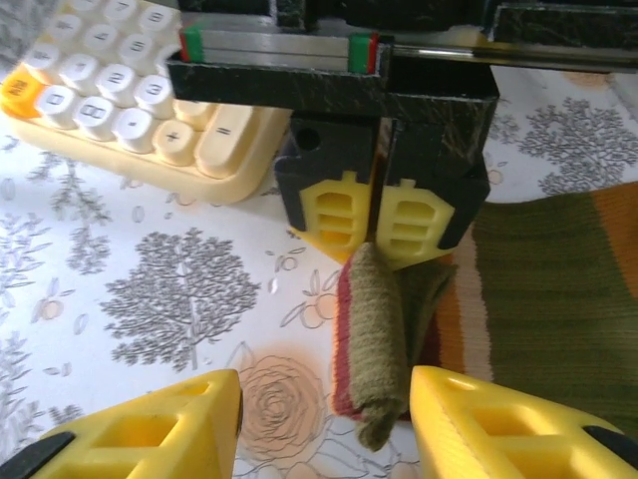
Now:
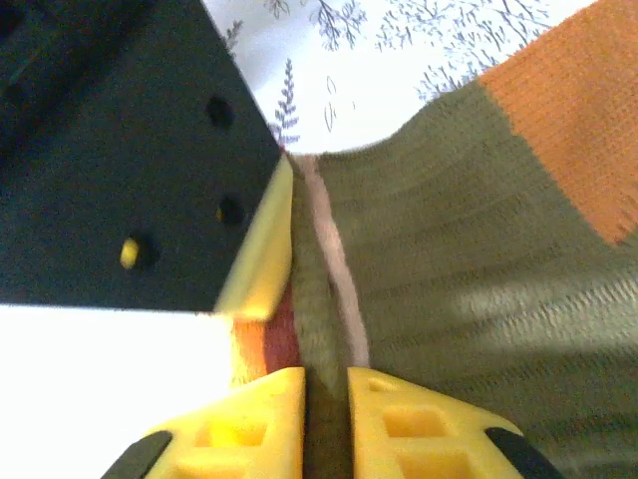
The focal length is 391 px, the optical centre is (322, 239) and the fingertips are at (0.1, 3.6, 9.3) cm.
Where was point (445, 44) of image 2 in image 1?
[561, 165]
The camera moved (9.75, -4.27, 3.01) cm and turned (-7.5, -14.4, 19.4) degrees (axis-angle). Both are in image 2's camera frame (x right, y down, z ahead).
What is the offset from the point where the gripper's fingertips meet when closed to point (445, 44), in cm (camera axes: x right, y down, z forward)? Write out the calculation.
Match in image 1: (561, 165)
Lens distortion: small
With the camera's turn undone = (561, 165) rotated by (7.5, 14.4, -19.4) degrees = (679, -29)
Parallax in x = 679 - 445 = 234 px
Pixels from centre = 679 - 322 = 357 px
Depth = (focal length · move right - pixels from centre · move ahead) / parallax = (391 · 9.75 - 357 · 3.01) / 234 = (3812.25 - 1074.57) / 234 = 2737.68 / 234 = 11.7 cm
Right of the camera = (x - centre x) · depth / focal length = (445 - 322) · 11.7 / 391 = 3.7 cm
Down from the camera = (y - centre y) · depth / focal length = (44 - 239) · 11.7 / 391 = -5.8 cm
Offset = (right, down, depth) - fingertips = (3.7, -5.8, 11.7) - (0.1, 3.6, 9.3) = (3.6, -9.4, 2.4) cm
Between the fingers? no
